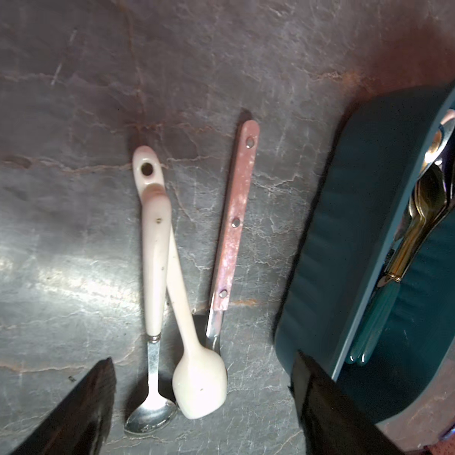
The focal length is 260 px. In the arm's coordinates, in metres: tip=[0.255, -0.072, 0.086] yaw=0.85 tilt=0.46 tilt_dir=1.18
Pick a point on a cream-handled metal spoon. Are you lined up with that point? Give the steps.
Cream-handled metal spoon: at (155, 256)
Spot straight below the gripper: (160, 287)
Error right in the image ≈ -0.002 m
Error up in the image ≈ 0.019 m
Image right, in the arm's axes = (cos(yaw), sin(yaw)) = (cos(0.85), sin(0.85)) = (0.660, 0.751)
Image up, in the arm's axes = (-sin(yaw), cos(yaw)) = (-0.751, 0.660)
Move = error right × image right + error up × image up = -0.002 × (0.660, 0.751) + 0.019 × (-0.751, 0.660) = (-0.016, 0.011) m
New position = tip + move = (0.255, -0.072) + (-0.016, 0.011) = (0.239, -0.061) m
Distance to move = √((-0.016)² + 0.011²) = 0.019 m
Lined up (within 0.02 m)? 0.019 < 0.02, so yes
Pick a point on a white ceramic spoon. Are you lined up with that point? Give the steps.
White ceramic spoon: at (198, 378)
Spot straight below the gripper: (160, 287)
Error right in the image ≈ 0.018 m
Error up in the image ≈ -0.063 m
Image right, in the arm's axes = (cos(yaw), sin(yaw)) = (cos(0.85), sin(0.85)) = (0.660, 0.751)
Image up, in the arm's axes = (-sin(yaw), cos(yaw)) = (-0.751, 0.660)
Move = error right × image right + error up × image up = 0.018 × (0.660, 0.751) + (-0.063) × (-0.751, 0.660) = (0.059, -0.028) m
New position = tip + move = (0.255, -0.072) + (0.059, -0.028) = (0.314, -0.100) m
Distance to move = √(0.059² + (-0.028)²) = 0.065 m
Lined up (within 0.02 m)? 0.065 ≥ 0.02, so no
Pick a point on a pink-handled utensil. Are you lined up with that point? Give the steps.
Pink-handled utensil: at (233, 220)
Spot straight below the gripper: (160, 287)
Error right in the image ≈ 0.049 m
Error up in the image ≈ 0.030 m
Image right, in the arm's axes = (cos(yaw), sin(yaw)) = (cos(0.85), sin(0.85)) = (0.660, 0.751)
Image up, in the arm's axes = (-sin(yaw), cos(yaw)) = (-0.751, 0.660)
Move = error right × image right + error up × image up = 0.049 × (0.660, 0.751) + 0.030 × (-0.751, 0.660) = (0.010, 0.057) m
New position = tip + move = (0.255, -0.072) + (0.010, 0.057) = (0.265, -0.015) m
Distance to move = √(0.010² + 0.057²) = 0.058 m
Lined up (within 0.02 m)? 0.058 ≥ 0.02, so no
